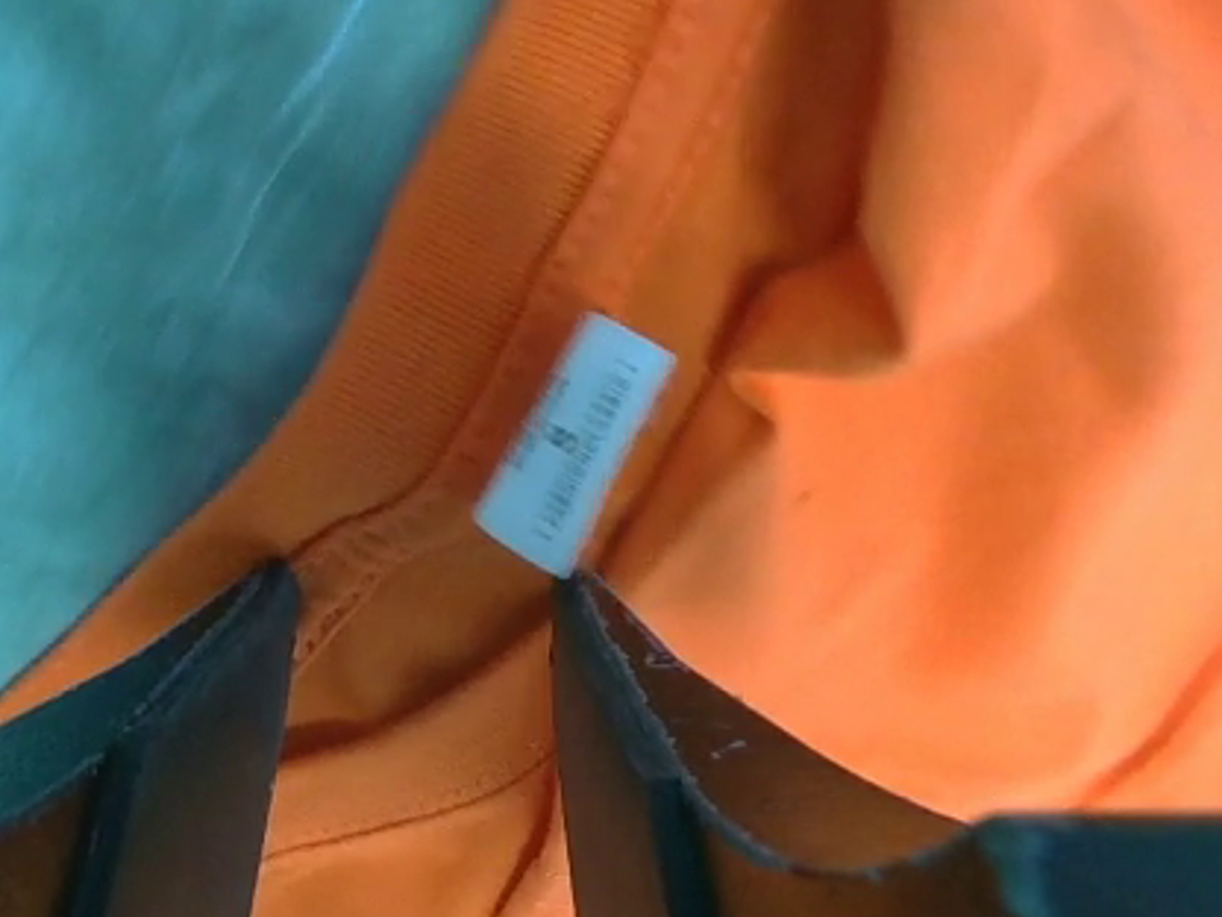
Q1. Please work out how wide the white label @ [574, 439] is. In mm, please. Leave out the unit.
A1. 12

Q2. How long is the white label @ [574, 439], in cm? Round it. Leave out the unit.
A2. 3

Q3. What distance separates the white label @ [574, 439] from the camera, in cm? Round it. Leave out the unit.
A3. 14

